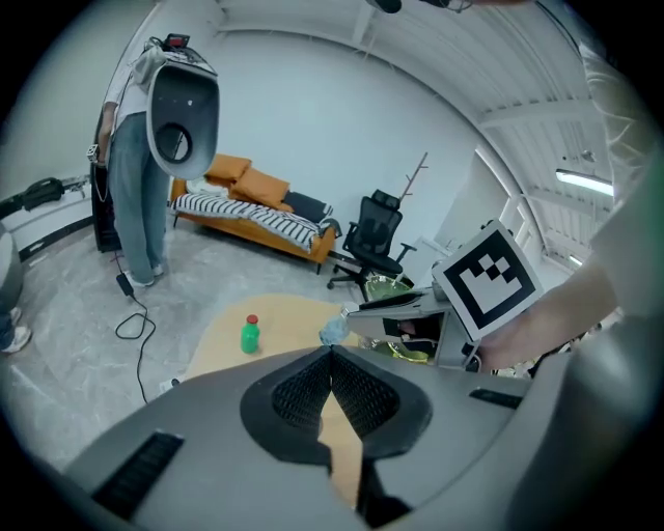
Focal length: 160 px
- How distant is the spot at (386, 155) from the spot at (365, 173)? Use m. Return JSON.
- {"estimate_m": 0.37}
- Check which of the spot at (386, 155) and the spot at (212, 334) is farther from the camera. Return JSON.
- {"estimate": "spot at (386, 155)"}
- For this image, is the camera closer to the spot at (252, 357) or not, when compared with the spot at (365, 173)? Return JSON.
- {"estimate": true}
